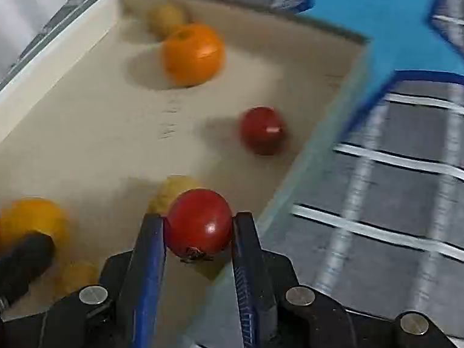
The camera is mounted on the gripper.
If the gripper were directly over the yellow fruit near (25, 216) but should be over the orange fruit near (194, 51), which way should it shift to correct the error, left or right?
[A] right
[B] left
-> A
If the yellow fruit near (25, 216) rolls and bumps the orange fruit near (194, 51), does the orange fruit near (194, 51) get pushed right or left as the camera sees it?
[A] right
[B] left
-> A
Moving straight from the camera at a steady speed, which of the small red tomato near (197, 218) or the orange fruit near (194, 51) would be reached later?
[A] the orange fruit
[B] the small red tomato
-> A
